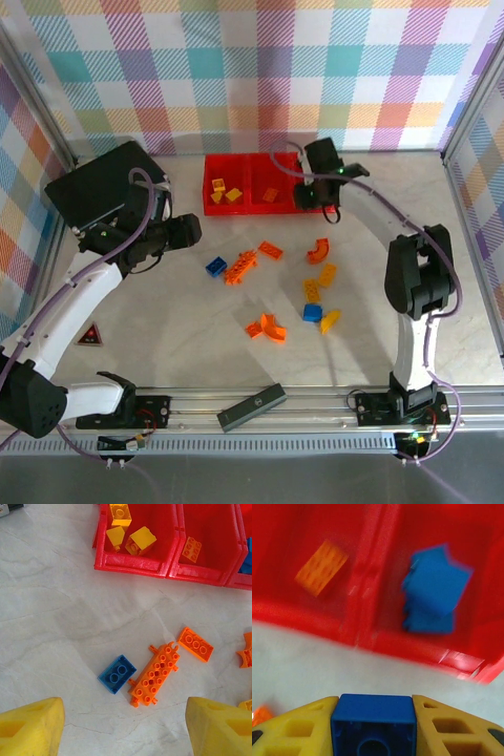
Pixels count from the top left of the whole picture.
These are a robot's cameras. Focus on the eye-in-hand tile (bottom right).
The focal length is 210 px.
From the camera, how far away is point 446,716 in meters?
0.072

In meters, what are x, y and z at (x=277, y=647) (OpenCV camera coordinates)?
(-0.110, 0.019, 0.220)

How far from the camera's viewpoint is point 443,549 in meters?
0.190

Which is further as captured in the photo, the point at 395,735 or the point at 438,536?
the point at 438,536

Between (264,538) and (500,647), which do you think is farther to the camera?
(264,538)

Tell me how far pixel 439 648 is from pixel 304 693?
0.471 feet

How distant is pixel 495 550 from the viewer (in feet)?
0.655

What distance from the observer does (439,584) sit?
15.5 cm

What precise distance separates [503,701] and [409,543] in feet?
0.621

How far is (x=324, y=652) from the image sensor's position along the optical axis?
21.8 centimetres

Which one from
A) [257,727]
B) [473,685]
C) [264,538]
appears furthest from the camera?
[473,685]

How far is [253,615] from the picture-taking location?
18.6 centimetres

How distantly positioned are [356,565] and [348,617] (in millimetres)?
40

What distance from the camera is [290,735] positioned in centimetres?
6.9

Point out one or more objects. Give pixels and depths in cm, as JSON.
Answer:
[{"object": "blue brick", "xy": [374, 720], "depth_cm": 6.9}]

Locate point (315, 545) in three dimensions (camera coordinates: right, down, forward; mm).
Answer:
(-71, -95, 229)

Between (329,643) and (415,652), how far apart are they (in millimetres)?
93

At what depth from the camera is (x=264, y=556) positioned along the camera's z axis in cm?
19.6
